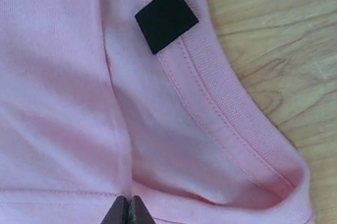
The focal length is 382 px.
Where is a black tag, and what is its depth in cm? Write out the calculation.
Location: (166, 20)
Opposite edges: (143, 34), (186, 3)
Apparent size = sqrt((186 - 143)^2 + (34 - 3)^2) = 53 px
Actual size: about 1.9 cm
Depth = focal length * actual size / apparent size = 382 * 1.9 / 53 = 13.7 cm
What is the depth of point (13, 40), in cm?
15.2
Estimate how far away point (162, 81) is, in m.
0.150
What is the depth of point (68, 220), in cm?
19.0
